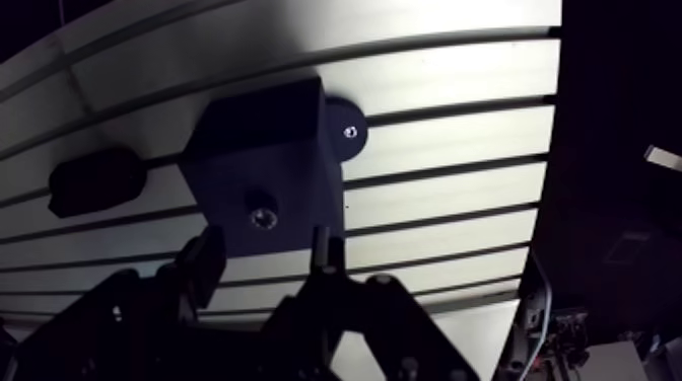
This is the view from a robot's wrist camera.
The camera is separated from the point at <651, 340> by 100 inches.
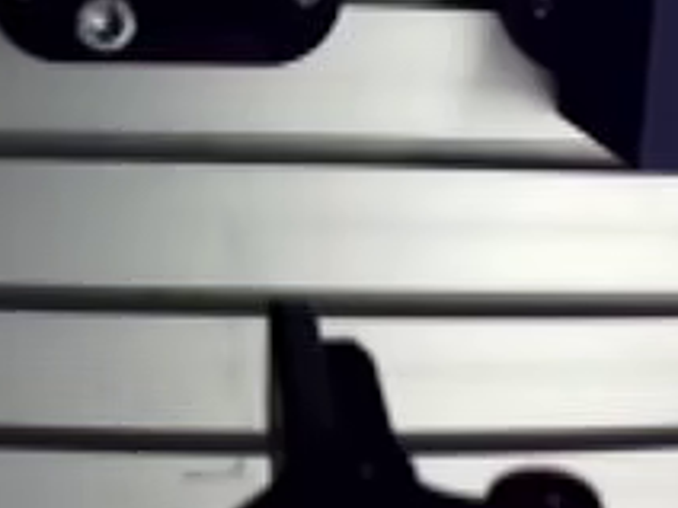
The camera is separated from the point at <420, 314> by 16 inches.
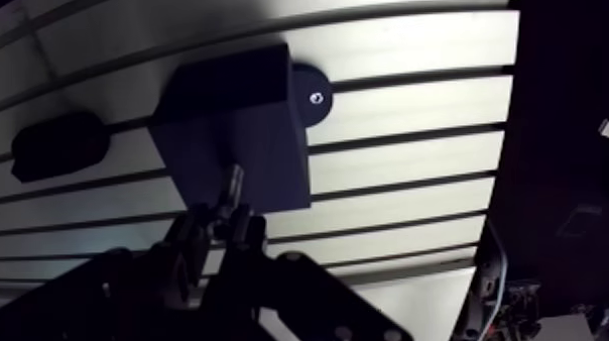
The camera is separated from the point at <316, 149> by 12 inches.
